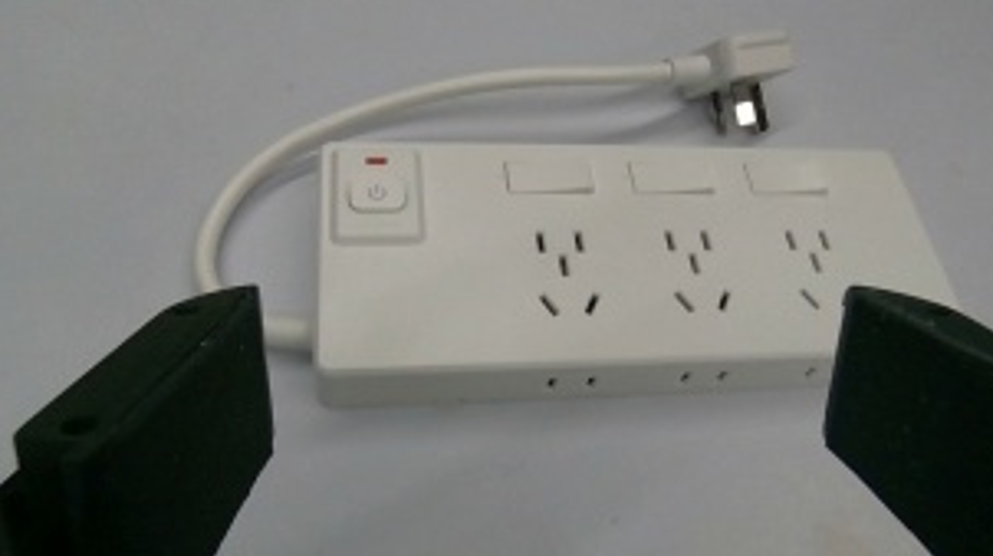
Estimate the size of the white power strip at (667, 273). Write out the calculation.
Actual size: about 20.8 cm
Opposite edges: (320, 273), (942, 273)
Apparent size = 942 - 320 = 622 px
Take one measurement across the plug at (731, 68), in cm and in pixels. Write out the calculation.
Actual size: about 3.5 cm
Opposite edges: (727, 37), (740, 125)
Apparent size = sqrt((740 - 727)^2 + (125 - 37)^2) = 89 px
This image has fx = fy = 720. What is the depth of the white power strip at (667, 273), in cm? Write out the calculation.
Distance = focal length * actual size / apparent size = 720 * 20.8 / 622 = 24.1 cm
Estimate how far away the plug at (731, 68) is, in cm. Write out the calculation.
Distance = focal length * actual size / apparent size = 720 * 3.5 / 89 = 28.3 cm
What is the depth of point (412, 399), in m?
0.219
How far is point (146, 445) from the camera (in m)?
0.071
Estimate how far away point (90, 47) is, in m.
0.277
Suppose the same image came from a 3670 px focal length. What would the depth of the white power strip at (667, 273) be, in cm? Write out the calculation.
Distance = focal length * actual size / apparent size = 3670 * 20.8 / 622 = 122.7 cm
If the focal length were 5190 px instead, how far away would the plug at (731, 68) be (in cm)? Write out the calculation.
Distance = focal length * actual size / apparent size = 5190 * 3.5 / 89 = 204.1 cm
